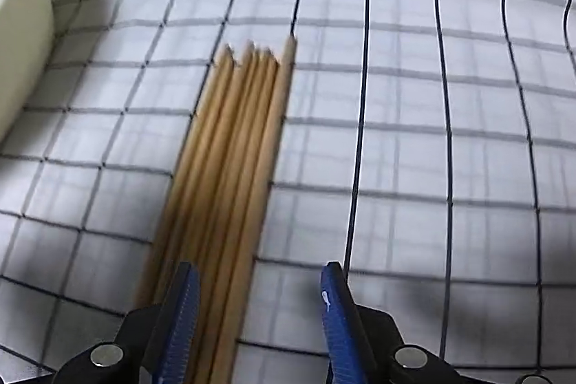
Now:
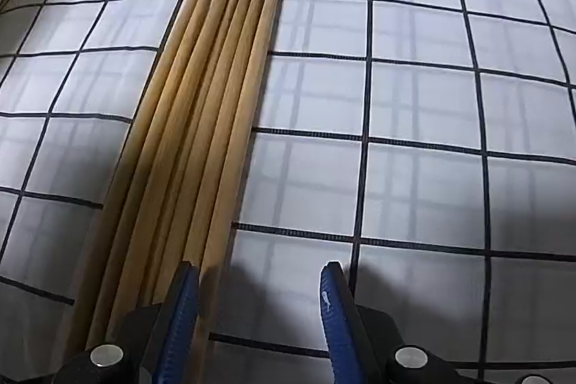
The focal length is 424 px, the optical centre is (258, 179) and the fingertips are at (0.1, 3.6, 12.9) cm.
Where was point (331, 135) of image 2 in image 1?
[330, 188]
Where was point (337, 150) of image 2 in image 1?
[334, 201]
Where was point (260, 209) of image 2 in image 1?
[274, 246]
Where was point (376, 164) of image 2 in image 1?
[363, 211]
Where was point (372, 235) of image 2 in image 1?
[359, 267]
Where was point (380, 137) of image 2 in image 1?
[368, 190]
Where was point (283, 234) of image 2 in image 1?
[292, 265]
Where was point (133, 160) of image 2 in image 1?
[175, 208]
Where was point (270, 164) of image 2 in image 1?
[281, 212]
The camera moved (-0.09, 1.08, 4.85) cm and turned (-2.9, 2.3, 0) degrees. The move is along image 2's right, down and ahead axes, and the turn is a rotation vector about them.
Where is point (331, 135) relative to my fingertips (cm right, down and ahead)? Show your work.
Match in image 1: (330, 188)
Lens distortion: small
Without the rotation = (330, 188) rotated by (2.9, -2.3, 0) degrees = (313, 167)
Parallax in y = 167 − 135 = 32 px
Pixels from centre = 167 − 179 = -12 px
Depth = (focal length × move down − pixels from centre × move ahead) ÷ parallax = (424 × 1.08 − (-12) × 4.85) ÷ 32 = (457.92 − (-58.2)) ÷ 32 = 516.12 ÷ 32 = 16.1 cm
Right of the camera = (x − centre x) × depth ÷ focal length = (331 − 258) × 16.1 ÷ 424 = 2.8 cm
Down from the camera = (y − centre y) × depth ÷ focal length = (135 − 179) × 16.1 ÷ 424 = -1.7 cm
From the fingertips = (right, down, depth) − fingertips = (2.8, -1.7, 16.1) − (0.1, 3.6, 12.9) = (2.7, -5.3, 3.2) cm
Between the fingers? no
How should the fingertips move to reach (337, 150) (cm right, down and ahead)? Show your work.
Match in image 1: (334, 201)
Lens distortion: small
Without the rotation = (334, 201) rotated by (2.9, -2.3, 0) degrees = (316, 179)
Parallax in y = 179 − 150 = 29 px
Pixels from centre = 179 − 179 = 0 px
Depth = (focal length × move down − pixels from centre × move ahead) ÷ parallax = (424 × 1.08 − 0 × 4.85) ÷ 29 = (457.92 − 0) ÷ 29 = 457.92 ÷ 29 = 15.8 cm
Right of the camera = (x − centre x) × depth ÷ focal length = (337 − 258) × 15.8 ÷ 424 = 2.9 cm
Down from the camera = (y − centre y) × depth ÷ focal length = (150 − 179) × 15.8 ÷ 424 = -1.1 cm
From the fingertips = (right, down, depth) − fingertips = (2.9, -1.1, 15.8) − (0.1, 3.6, 12.9) = (2.8, -4.7, 2.9) cm
Between the fingers? no
